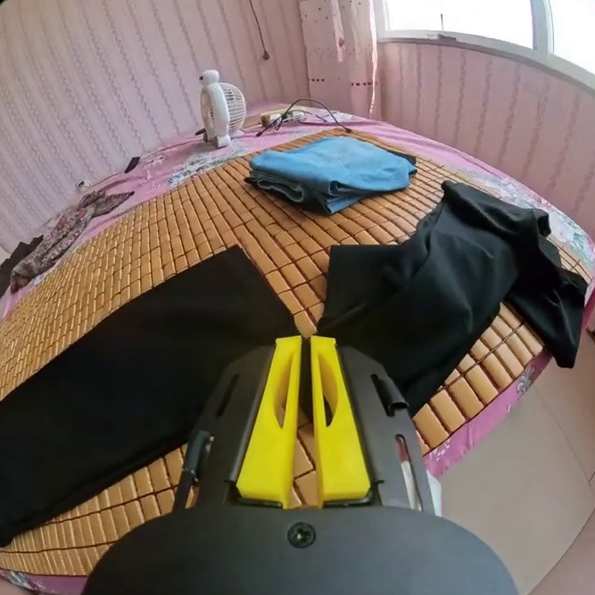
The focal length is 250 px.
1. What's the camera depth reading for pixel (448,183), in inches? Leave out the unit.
14.6
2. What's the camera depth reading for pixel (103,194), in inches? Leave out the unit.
34.6
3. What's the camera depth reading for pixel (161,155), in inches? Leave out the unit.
40.4
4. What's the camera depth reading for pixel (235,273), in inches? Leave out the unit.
13.3
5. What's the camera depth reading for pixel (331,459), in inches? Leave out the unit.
2.3
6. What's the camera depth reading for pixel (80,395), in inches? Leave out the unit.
9.8
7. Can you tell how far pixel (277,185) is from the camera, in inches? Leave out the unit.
17.7
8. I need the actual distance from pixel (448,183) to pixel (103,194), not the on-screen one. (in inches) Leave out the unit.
49.1
